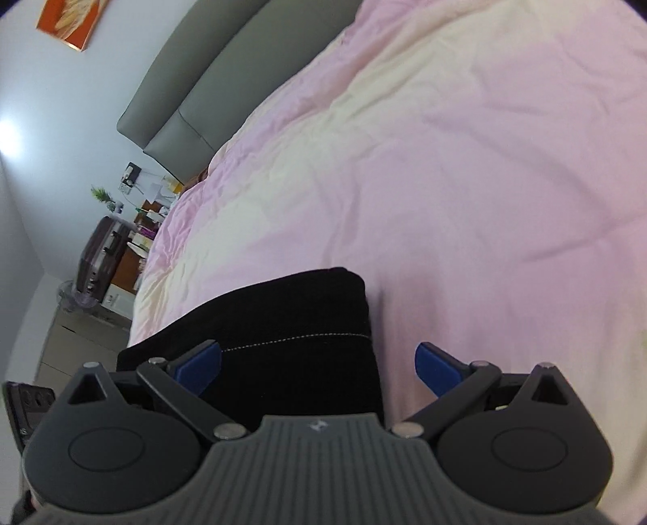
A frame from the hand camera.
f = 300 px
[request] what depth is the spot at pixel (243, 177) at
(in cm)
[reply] 57.9
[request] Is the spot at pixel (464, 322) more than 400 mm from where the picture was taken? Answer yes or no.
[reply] No
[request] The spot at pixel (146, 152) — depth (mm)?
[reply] 1203
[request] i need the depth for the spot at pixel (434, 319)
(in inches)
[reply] 6.9
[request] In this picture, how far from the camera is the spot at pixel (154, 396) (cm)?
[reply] 6.7
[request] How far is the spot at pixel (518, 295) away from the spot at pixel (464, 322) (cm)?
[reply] 3.6
